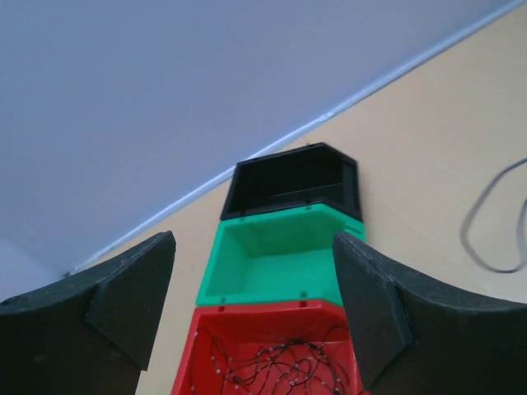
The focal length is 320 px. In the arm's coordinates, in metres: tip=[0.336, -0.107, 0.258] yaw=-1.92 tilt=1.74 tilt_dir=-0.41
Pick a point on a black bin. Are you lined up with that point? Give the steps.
Black bin: pixel (310, 174)
Spot straight below the gripper: below the image
Gap right in the image ≈ 0.003 m
Gap up in the image ≈ 0.300 m
Image right, in the arm's axes = (cos(yaw), sin(yaw)) = (cos(-1.92), sin(-1.92)) = (-0.342, -0.940)
Image up, in the arm's axes = (-sin(yaw), cos(yaw)) = (0.940, -0.342)
Move = gap right × image right + gap up × image up = 0.003 × (-0.342, -0.940) + 0.300 × (0.940, -0.342) = (0.281, -0.105) m
Target = tip + move = (0.336, -0.107) + (0.281, -0.105) = (0.617, -0.212) m
Distance to move = √(0.281² + (-0.105)²) = 0.300 m
Lined up (within 0.02 m)? 0.300 ≥ 0.02, so no
